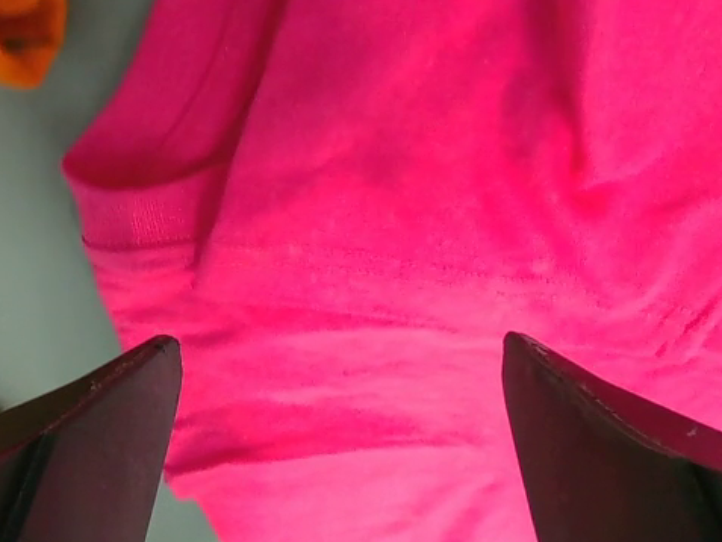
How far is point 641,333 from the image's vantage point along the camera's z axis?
228 mm

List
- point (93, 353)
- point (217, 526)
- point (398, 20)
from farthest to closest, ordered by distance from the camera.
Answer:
1. point (217, 526)
2. point (93, 353)
3. point (398, 20)

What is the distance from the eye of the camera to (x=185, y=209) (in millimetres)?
166

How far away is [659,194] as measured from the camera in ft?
0.60

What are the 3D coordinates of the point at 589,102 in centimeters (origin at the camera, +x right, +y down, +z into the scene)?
(6.0, -4.4, 15.8)

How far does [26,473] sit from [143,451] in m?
0.04

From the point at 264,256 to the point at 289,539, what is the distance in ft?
0.60

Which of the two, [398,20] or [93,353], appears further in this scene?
[93,353]

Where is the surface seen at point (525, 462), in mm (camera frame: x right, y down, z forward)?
(36, 42, 130)

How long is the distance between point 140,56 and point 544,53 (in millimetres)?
101

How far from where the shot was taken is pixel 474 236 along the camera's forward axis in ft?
0.61

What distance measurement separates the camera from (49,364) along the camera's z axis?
20.4cm

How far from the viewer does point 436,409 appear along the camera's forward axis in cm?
24.3

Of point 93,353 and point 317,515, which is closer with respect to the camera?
point 93,353

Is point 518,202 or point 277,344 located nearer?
point 518,202

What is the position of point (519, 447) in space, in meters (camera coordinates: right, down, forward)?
(0.036, 0.040, 0.135)

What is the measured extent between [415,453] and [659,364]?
4.20 inches

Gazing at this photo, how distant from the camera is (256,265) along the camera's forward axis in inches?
7.06

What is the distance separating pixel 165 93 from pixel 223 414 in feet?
0.42

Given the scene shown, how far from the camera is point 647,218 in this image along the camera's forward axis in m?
0.19

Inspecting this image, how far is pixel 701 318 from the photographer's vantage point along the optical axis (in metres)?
0.23

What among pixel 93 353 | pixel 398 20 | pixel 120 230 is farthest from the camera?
pixel 93 353

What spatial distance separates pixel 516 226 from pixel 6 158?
0.15 metres
